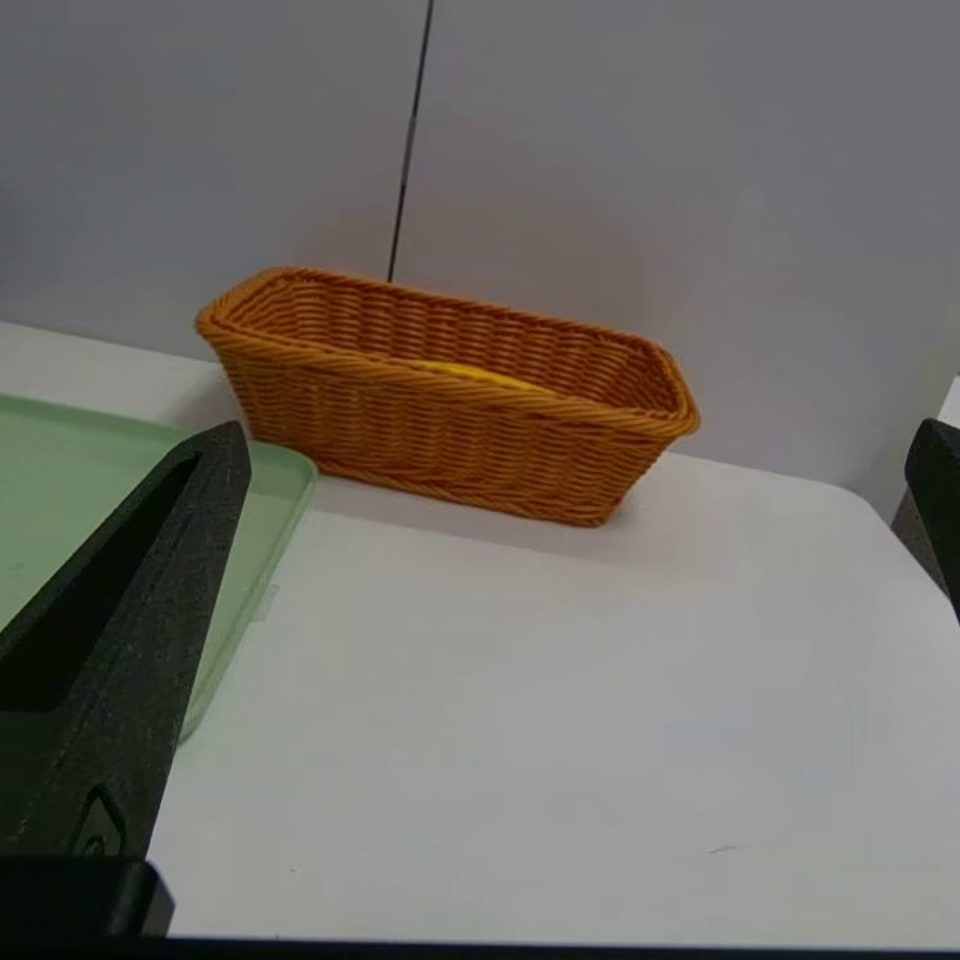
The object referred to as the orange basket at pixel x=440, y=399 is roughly two hundred fifty-seven millimetres long.
